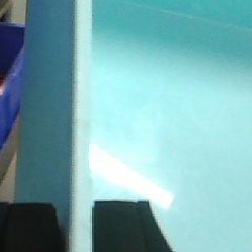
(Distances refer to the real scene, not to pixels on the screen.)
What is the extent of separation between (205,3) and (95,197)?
11.2cm

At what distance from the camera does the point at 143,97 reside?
0.751 ft

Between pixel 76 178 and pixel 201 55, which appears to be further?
pixel 201 55

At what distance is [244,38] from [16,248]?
7.83 inches

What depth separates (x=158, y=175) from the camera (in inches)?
8.48

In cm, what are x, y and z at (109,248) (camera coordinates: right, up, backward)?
(-0.3, -2.2, -9.7)

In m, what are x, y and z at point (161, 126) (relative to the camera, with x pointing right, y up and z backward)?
(0.015, 0.000, -0.227)

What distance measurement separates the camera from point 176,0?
0.249m

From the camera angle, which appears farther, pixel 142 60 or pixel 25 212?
pixel 142 60

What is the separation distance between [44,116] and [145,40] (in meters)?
0.108

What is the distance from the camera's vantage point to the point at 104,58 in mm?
229

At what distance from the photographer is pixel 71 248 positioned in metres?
0.097

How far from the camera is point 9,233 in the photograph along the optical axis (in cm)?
10.2

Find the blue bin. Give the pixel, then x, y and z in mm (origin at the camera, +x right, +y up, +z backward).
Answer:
(244, 121), at (54, 3, -247)

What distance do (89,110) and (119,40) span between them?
131 mm

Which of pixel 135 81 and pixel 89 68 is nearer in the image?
pixel 89 68

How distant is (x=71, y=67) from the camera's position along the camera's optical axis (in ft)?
0.370

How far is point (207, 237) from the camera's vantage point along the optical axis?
0.695ft
